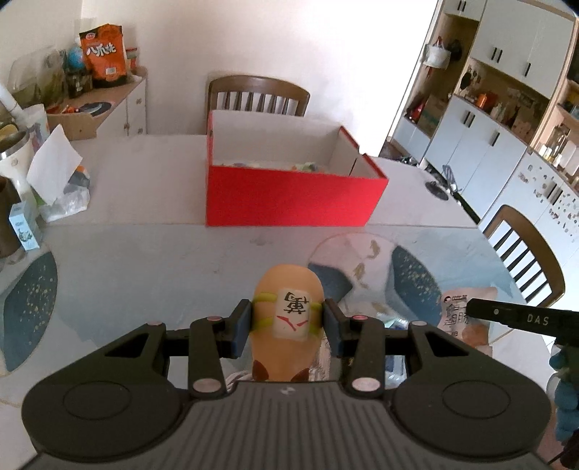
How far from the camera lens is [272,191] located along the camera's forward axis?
0.372 meters

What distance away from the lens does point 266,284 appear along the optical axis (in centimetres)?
14.5

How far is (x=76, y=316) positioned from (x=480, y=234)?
0.848 meters

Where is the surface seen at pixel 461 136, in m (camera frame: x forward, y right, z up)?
(2.006, 1.629, 0.973)

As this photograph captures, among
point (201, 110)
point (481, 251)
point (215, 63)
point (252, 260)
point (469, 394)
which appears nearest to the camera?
point (469, 394)

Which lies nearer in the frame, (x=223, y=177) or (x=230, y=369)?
(x=230, y=369)

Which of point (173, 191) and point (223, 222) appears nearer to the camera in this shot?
point (223, 222)

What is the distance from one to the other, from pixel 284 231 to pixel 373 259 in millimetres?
152

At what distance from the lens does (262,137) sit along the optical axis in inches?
20.46

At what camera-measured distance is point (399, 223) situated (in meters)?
0.518

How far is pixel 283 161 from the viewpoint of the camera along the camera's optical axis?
1.879 feet

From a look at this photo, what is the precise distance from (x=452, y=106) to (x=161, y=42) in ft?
8.203

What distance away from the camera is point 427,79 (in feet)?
7.882

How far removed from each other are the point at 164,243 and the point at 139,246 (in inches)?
1.45

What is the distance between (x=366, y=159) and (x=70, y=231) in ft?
1.690

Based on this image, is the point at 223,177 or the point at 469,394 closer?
the point at 469,394

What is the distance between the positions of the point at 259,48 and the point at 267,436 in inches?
49.69

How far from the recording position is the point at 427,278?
426mm

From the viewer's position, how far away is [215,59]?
946 millimetres

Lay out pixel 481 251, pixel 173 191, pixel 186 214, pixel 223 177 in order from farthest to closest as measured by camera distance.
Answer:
pixel 481 251 → pixel 173 191 → pixel 186 214 → pixel 223 177

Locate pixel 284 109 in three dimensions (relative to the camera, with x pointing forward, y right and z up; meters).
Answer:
(1.157, -0.013, 0.611)

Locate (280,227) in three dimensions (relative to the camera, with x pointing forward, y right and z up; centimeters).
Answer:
(43.3, -1.0, 2.2)

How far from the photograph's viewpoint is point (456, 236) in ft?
1.797
